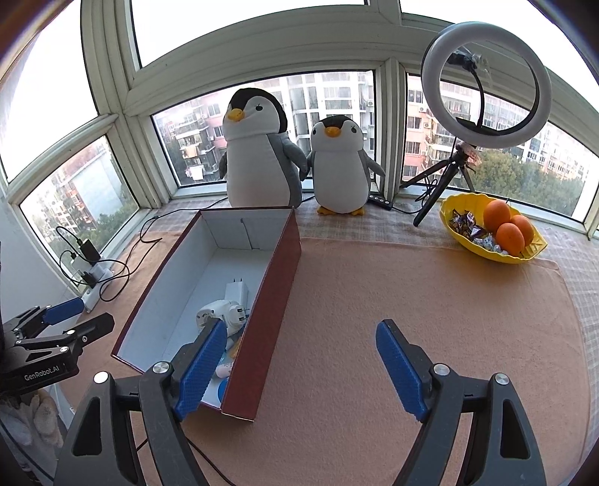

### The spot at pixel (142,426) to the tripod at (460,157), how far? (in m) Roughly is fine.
0.76 metres.

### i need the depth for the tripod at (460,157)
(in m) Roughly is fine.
0.36 metres.

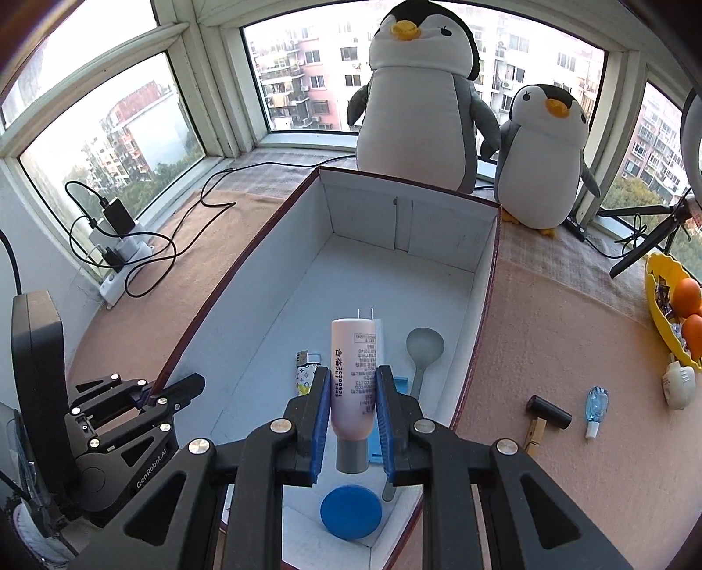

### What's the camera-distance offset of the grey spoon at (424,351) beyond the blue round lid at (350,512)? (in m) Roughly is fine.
0.08 metres.

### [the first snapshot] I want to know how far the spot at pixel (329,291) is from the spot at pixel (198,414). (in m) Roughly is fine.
0.28 metres.

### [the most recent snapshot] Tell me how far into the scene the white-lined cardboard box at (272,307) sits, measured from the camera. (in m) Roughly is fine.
0.27 metres.

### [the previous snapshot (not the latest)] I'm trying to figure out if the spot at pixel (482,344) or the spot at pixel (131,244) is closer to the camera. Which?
The spot at pixel (482,344).

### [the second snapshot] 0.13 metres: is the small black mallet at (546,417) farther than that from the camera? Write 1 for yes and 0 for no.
1

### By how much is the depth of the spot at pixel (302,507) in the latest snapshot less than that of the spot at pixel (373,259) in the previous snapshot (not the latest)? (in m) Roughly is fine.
0.22 metres.

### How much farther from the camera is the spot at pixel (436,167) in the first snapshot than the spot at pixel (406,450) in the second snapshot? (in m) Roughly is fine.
0.34 metres.

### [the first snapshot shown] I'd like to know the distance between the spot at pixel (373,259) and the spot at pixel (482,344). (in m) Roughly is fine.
0.25 metres.

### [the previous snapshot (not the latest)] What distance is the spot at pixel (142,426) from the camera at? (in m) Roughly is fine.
0.22 metres.

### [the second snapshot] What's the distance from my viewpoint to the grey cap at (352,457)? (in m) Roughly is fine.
0.10 metres.

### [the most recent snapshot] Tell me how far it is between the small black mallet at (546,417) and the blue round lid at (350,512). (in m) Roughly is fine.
0.20 metres.

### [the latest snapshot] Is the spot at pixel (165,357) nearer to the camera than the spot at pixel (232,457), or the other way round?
The spot at pixel (232,457).

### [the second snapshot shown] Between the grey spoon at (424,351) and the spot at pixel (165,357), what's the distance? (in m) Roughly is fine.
0.30 metres.

